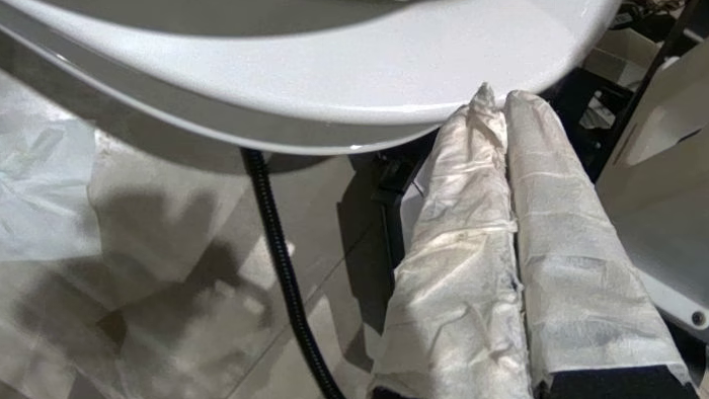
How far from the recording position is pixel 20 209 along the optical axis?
810 millimetres

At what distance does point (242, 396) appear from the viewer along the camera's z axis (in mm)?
891

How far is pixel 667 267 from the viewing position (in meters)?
0.544

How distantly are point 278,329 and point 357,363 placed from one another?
0.120m

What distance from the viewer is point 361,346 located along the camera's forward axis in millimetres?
923

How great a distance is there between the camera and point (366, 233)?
0.907 m

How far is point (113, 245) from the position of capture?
84.1 centimetres

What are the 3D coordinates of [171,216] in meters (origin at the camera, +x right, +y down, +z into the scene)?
(-0.222, 0.019, 0.842)

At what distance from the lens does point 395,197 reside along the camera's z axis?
2.193 feet

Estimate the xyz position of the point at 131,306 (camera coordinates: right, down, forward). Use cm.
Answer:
(-27.0, 12.9, 85.1)

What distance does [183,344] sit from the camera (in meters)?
0.866

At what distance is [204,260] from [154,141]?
15.9 centimetres

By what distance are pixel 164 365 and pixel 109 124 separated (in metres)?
0.305

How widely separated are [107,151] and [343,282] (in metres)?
0.337

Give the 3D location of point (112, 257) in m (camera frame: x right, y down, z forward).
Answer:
(-0.290, 0.069, 0.843)

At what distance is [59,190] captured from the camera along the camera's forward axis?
32.19 inches

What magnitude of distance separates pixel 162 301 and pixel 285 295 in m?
0.149
